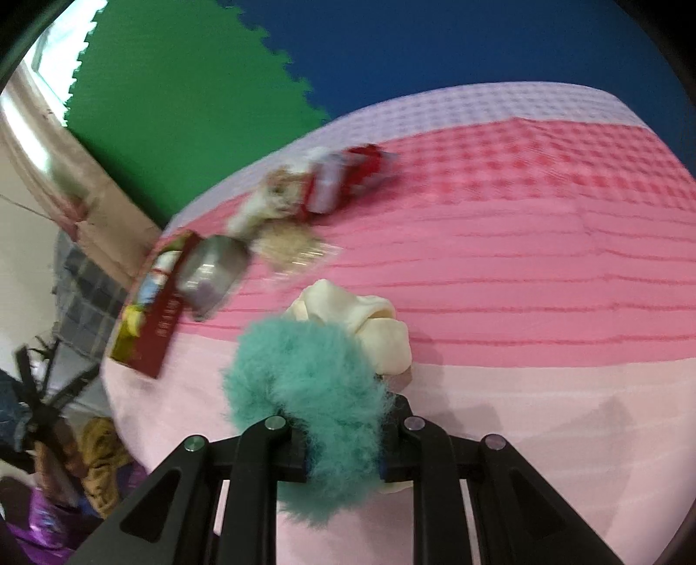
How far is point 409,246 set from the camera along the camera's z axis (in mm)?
202

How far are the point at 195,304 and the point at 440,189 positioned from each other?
11.62 inches

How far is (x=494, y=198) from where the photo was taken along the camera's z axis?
0.183 m

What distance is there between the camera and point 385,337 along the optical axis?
113mm

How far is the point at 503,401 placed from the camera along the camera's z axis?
0.377 ft

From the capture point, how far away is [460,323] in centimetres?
15.1

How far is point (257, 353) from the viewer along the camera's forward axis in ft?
0.327

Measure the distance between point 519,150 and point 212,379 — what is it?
0.380 m

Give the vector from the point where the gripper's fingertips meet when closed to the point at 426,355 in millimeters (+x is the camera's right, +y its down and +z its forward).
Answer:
(48, -4, 22)

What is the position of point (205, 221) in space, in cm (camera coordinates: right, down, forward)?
(-29.9, -17.0, 50.9)

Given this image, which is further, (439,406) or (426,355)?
(426,355)

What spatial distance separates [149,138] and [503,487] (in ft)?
2.963

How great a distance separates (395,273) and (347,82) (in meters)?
0.409

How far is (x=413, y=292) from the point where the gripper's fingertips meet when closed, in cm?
8.0

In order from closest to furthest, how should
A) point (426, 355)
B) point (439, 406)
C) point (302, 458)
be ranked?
point (302, 458) → point (439, 406) → point (426, 355)

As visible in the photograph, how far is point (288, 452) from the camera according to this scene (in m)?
0.072

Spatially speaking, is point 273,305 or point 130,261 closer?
point 273,305

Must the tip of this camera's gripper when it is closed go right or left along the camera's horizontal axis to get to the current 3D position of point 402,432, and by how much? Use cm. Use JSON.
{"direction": "right", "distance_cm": 1.8}

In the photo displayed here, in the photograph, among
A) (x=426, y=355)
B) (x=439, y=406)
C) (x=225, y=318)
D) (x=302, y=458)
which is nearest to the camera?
(x=302, y=458)

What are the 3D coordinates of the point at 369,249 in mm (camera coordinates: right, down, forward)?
(22, -42, 220)

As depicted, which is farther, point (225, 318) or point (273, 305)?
point (225, 318)

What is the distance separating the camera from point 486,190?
0.627ft

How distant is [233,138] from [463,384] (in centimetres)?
65.7

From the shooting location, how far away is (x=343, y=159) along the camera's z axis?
20.3 centimetres

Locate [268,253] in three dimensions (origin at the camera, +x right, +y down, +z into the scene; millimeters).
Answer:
(-78, -49, 270)

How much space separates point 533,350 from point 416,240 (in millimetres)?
121

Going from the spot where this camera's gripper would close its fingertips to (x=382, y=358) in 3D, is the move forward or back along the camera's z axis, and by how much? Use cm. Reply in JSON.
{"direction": "back", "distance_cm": 1.9}
